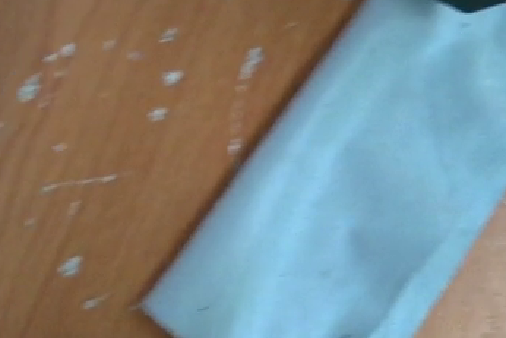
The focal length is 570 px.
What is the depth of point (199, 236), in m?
0.161
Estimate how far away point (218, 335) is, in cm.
15.7
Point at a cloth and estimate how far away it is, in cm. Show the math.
Location: (316, 267)
Edges: (279, 118), (466, 255)
Size in the image = sqrt((466 - 279)^2 + (255 - 118)^2) = 232 px
Physical size ≈ 6.7 cm
Distance = focal length * physical size / size in the image = 570 * 6.7 / 232 = 16.5 cm
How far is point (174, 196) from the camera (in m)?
0.170
